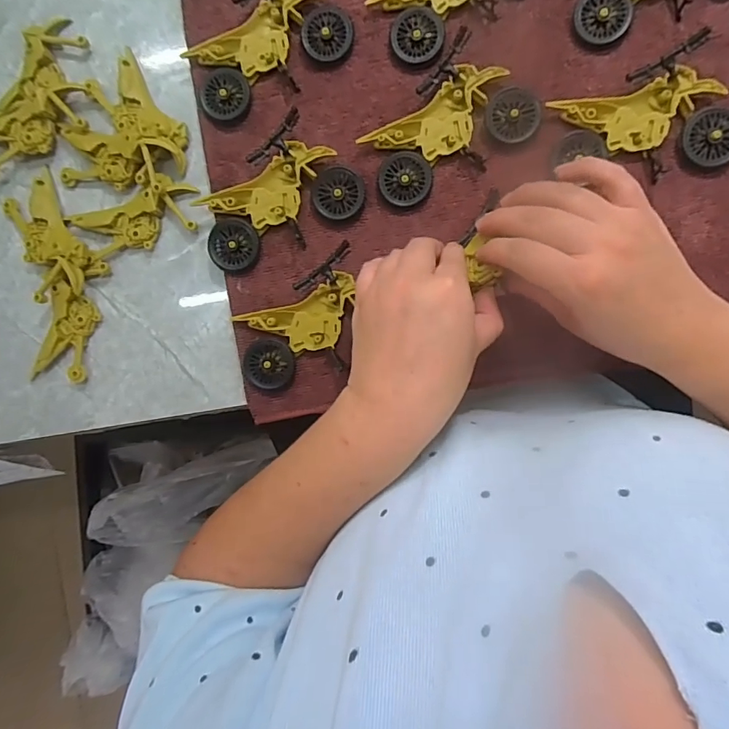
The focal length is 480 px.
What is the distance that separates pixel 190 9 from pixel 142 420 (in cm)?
31.0

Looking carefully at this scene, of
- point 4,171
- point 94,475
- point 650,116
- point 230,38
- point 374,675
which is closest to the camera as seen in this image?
point 374,675

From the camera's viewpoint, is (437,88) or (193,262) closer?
(437,88)

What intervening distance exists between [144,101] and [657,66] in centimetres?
36.0

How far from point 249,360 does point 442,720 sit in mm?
246

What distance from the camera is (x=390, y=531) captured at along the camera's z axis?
0.798 feet

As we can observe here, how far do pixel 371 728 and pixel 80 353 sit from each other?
0.33 metres

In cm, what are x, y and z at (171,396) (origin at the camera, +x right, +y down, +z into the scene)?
(-14.8, 2.4, 36.8)

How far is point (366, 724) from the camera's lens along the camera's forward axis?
0.18 meters

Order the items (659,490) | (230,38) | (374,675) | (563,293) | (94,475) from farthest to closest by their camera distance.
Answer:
(94,475)
(230,38)
(563,293)
(659,490)
(374,675)

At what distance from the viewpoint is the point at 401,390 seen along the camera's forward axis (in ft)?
0.81

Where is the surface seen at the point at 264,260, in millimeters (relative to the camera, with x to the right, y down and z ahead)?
(-73, -77, 348)

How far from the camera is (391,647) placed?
0.19 m

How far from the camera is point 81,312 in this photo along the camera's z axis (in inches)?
14.42

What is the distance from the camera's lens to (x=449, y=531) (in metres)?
0.23

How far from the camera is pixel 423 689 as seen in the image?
0.583 ft

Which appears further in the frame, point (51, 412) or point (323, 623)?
point (51, 412)

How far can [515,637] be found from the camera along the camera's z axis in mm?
188

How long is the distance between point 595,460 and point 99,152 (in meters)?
0.40

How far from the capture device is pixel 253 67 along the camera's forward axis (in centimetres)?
34.0

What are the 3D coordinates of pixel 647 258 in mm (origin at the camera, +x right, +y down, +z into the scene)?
(147, -55, 244)

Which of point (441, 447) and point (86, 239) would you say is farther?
point (86, 239)

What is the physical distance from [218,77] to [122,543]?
2.502 ft
